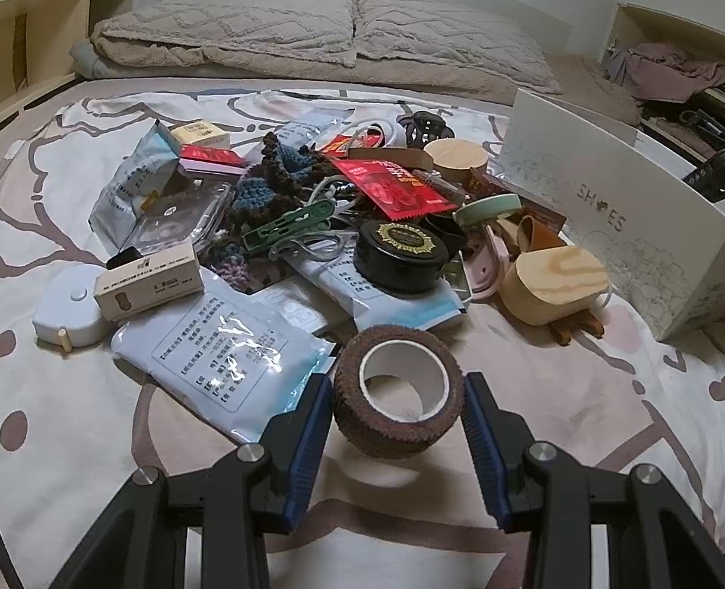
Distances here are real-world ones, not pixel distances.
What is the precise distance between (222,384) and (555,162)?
13.77 inches

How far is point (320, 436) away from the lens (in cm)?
9.7

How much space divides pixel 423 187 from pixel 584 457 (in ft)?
0.634

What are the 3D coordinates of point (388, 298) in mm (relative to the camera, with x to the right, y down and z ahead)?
(12, 2, 173)

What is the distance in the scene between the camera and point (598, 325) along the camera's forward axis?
214 mm

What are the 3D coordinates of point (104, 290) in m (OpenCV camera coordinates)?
(-0.125, -0.002, 0.144)

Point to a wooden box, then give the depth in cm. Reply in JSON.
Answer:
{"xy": [557, 282], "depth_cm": 20.4}

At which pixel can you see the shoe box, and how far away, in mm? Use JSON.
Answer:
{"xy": [622, 216], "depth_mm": 244}

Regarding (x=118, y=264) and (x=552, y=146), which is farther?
(x=552, y=146)

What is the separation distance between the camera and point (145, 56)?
62.8cm

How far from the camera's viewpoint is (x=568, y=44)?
110.5 cm

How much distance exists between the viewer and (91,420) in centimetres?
12.2

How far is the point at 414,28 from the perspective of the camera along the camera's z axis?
798 millimetres

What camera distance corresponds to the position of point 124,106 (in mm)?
398

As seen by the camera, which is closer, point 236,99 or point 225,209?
point 225,209

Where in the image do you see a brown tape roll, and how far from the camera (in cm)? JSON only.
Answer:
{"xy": [391, 433], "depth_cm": 9.8}

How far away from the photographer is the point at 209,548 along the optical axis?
0.050m

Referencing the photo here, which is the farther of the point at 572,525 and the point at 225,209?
the point at 225,209

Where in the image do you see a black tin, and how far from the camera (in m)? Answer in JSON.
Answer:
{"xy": [403, 252], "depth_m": 0.174}

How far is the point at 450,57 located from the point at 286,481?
3.470 feet

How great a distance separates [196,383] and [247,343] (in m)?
0.030
